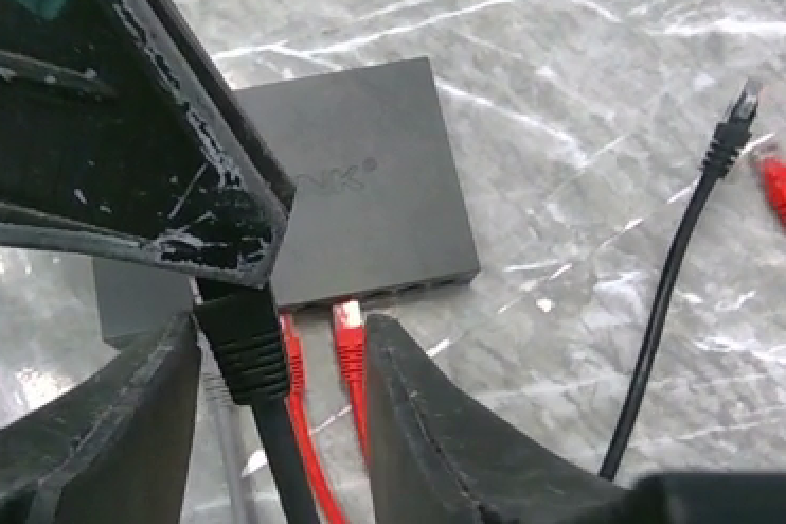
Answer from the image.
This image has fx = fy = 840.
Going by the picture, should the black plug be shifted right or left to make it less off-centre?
right

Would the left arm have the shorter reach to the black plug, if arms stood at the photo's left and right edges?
yes

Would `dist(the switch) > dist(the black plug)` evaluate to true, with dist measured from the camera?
yes

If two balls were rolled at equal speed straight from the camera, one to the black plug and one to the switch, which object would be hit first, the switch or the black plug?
the black plug

